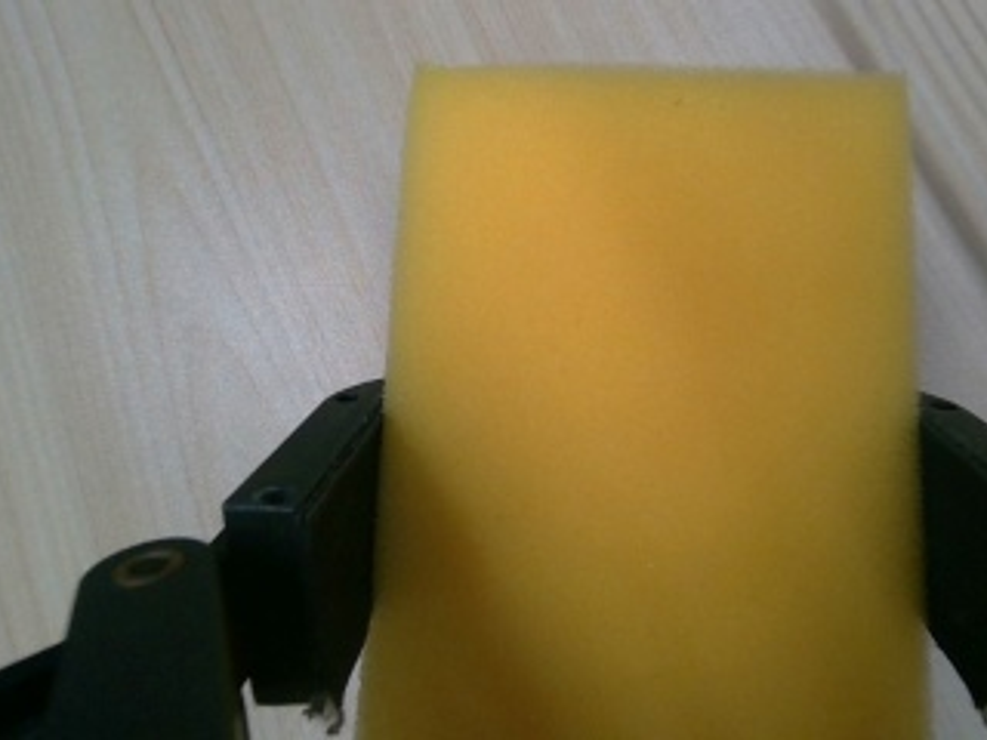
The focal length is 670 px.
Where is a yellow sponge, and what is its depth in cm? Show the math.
Position in the image: (652, 383)
Opposite edges: (387, 403), (914, 403)
Span in pixels = 914 - 387 = 527 px
Real span ≈ 6.7 cm
Distance from the camera = focal length · real span / span in pixels = 670 · 6.7 / 527 = 8.5 cm
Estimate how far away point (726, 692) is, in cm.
7.9
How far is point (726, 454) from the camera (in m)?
0.082
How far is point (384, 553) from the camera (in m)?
0.084
